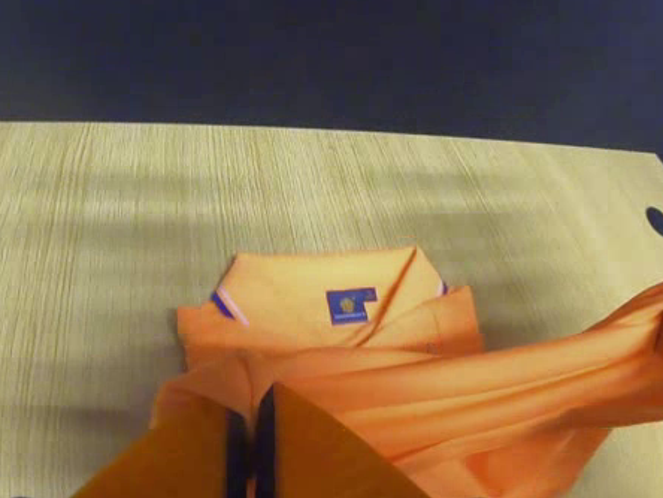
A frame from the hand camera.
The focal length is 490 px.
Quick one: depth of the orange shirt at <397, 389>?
199 mm.

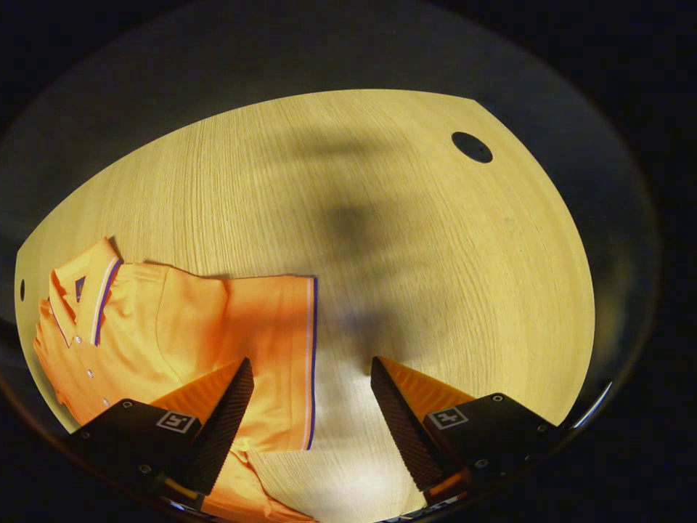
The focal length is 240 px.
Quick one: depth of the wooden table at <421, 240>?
174 mm.

